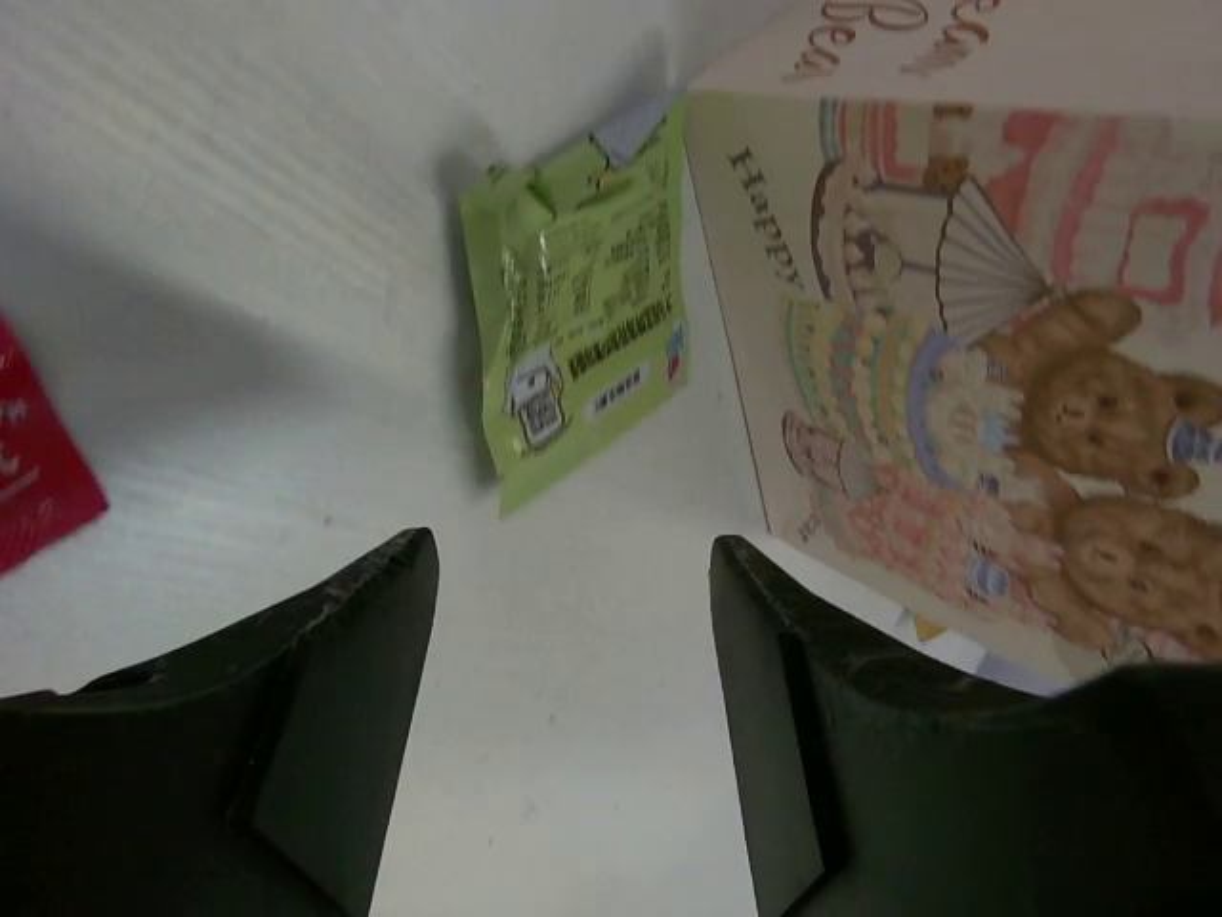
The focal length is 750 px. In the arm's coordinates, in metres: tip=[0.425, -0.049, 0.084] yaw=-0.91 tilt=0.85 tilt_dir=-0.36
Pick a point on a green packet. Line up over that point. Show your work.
Green packet: at (583, 304)
Where the gripper would land: (397, 445)
Error right in the picture ~ 0.053 m
Error up in the picture ~ 0.029 m
Picture right, in the arm's axes = (cos(yaw), sin(yaw)) = (cos(-0.91), sin(-0.91)) = (0.614, -0.790)
Picture up, in the arm's axes = (-sin(yaw), cos(yaw)) = (0.790, 0.614)
Move = error right * picture right + error up * picture up = 0.053 * (0.614, -0.790) + 0.029 * (0.790, 0.614) = (0.055, -0.024) m
Goal = tip + move = (0.425, -0.049) + (0.055, -0.024) = (0.480, -0.073) m
Distance to move = sqrt(0.055**2 + (-0.024)**2) = 0.060 m
Already lined up (within 0.02 m)? 0.060 >= 0.02, so no
